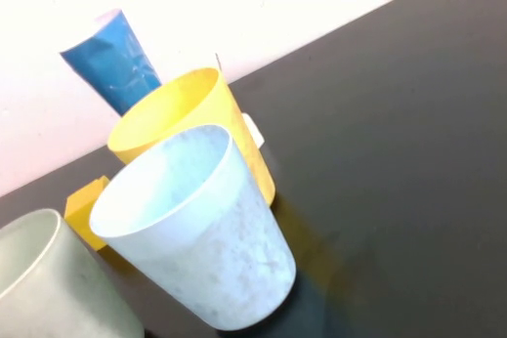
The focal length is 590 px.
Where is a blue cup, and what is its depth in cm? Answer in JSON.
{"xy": [197, 230], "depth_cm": 23.3}
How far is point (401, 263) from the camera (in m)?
0.251
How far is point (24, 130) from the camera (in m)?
0.581
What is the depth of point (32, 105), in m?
0.567
